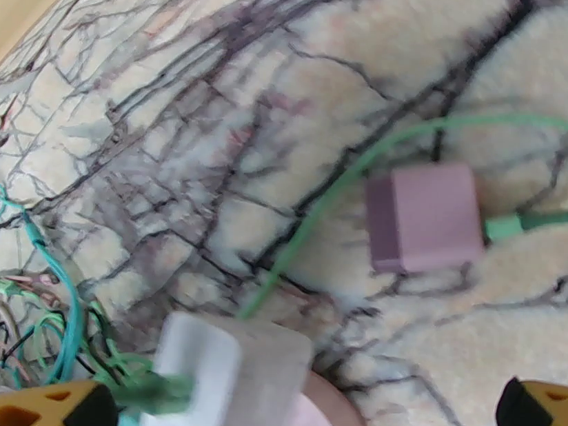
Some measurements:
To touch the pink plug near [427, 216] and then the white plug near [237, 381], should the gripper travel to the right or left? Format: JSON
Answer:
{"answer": "left"}
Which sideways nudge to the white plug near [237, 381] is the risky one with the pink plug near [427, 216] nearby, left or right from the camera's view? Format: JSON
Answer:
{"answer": "right"}
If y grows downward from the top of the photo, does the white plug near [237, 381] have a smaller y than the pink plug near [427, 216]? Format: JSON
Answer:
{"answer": "no"}
